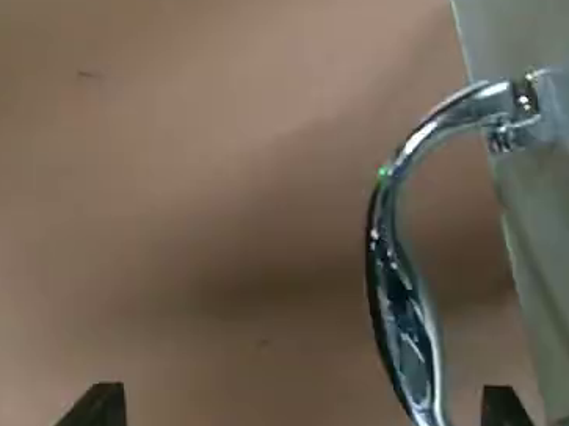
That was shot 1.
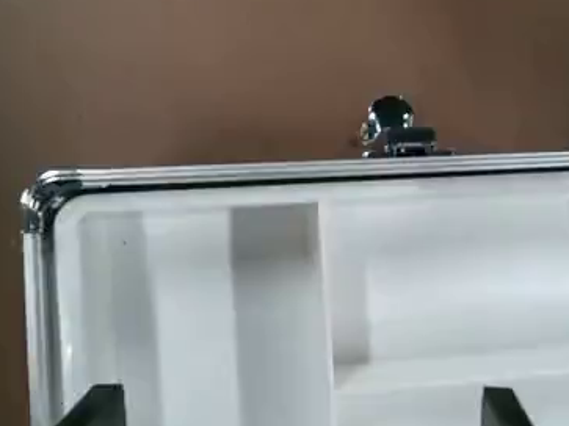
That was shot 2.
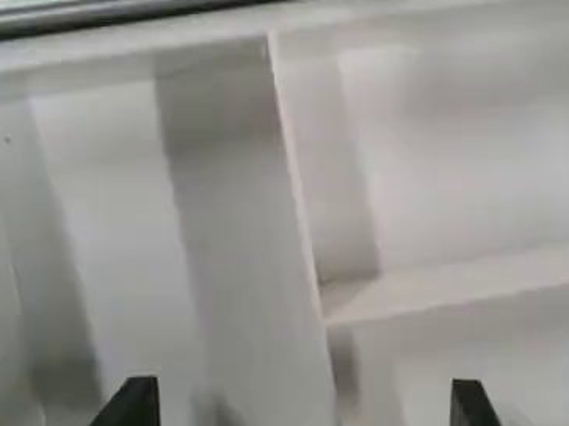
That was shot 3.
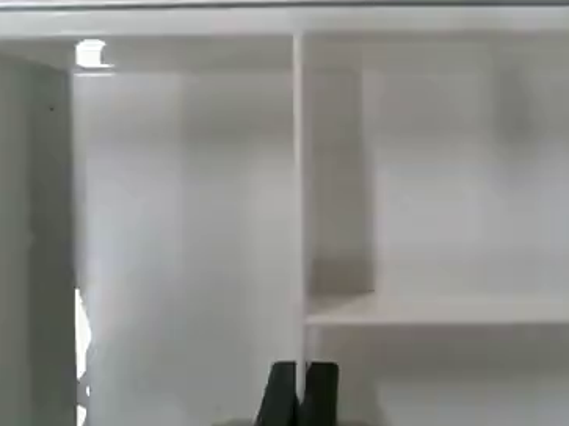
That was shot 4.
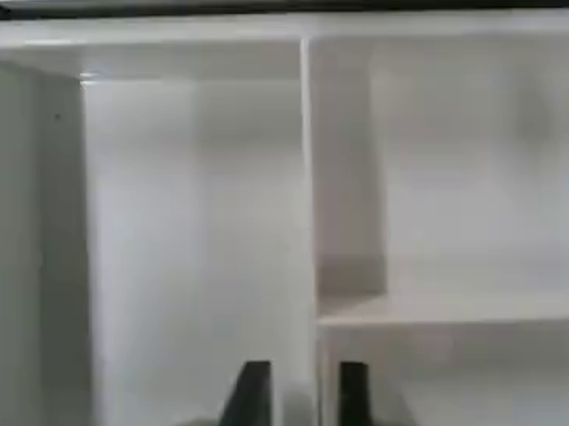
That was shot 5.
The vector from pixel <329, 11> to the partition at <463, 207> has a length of 6.8 cm.
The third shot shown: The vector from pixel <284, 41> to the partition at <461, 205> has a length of 6.8 cm.
